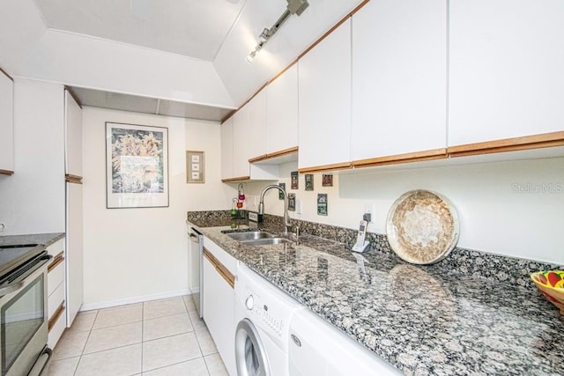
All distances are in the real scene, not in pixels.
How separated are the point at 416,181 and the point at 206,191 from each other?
2.54 m

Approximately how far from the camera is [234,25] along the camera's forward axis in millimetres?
1994

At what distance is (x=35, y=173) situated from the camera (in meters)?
2.14

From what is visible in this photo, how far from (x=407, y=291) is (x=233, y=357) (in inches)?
43.7

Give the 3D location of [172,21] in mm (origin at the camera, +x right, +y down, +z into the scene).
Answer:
(-808, -1227, 1992)

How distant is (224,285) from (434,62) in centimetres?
160

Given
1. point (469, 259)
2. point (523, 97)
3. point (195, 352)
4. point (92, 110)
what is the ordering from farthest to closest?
point (92, 110), point (195, 352), point (469, 259), point (523, 97)

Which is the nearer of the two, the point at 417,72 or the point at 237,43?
the point at 417,72

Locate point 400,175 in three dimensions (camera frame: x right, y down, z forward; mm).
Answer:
(618, -64, 1410)

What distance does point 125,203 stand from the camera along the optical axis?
290 centimetres

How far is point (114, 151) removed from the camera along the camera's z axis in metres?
2.85

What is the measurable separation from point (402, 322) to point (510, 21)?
86 centimetres

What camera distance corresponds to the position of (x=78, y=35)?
7.03 ft

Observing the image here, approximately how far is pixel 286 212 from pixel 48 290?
175cm

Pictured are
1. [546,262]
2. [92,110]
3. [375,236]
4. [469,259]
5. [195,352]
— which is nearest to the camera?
[546,262]

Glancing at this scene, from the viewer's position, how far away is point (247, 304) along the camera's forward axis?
47.8 inches

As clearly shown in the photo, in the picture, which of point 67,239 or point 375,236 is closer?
point 375,236

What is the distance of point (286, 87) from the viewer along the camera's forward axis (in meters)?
1.83

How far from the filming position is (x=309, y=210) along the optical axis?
6.96ft

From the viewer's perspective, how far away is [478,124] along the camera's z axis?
81 cm

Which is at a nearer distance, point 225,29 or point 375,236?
point 375,236

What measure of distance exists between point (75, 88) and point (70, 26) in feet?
1.54

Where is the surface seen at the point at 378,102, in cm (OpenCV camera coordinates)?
(40, -36, 113)
